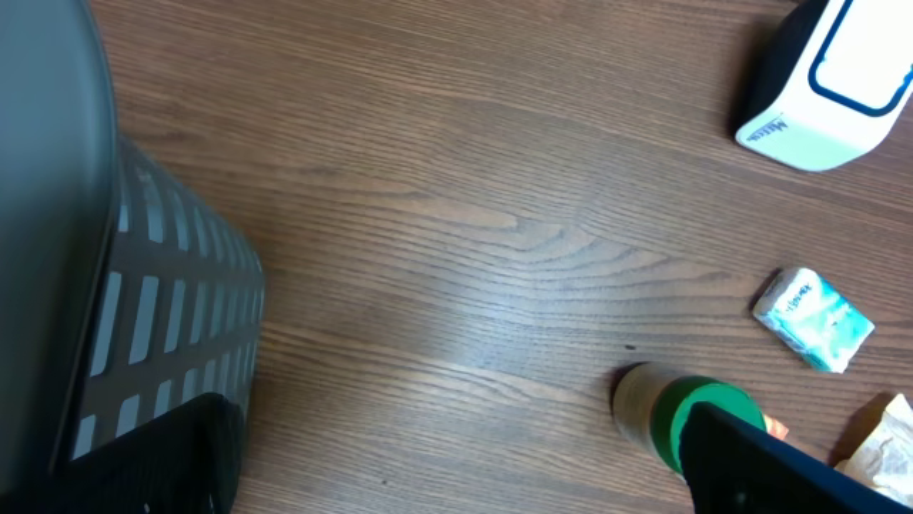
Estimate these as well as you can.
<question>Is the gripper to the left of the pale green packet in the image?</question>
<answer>Yes.</answer>
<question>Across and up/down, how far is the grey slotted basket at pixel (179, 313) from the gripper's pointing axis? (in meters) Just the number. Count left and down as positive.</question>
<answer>(0.105, 0.023)</answer>
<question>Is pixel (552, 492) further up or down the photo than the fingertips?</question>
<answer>Down.</answer>
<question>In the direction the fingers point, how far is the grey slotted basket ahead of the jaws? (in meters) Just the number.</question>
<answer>0.077</answer>
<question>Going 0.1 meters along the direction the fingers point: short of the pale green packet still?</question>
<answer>Yes.</answer>
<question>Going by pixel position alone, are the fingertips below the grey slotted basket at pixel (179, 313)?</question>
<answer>Yes.</answer>
